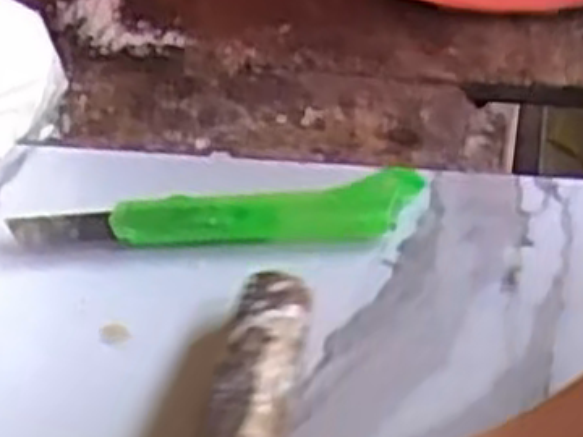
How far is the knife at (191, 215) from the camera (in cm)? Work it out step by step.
Edges: (18, 244), (421, 194)
Actual size parallel to the image plane ≈ 19.0 cm
Apparent size = sqrt((421 - 18)^2 + (244 - 194)^2) = 406 px
Focal length ≈ 1180 px
Distance = focal length * actual size / apparent size = 1180 * 19.0 / 406 = 55.2 cm
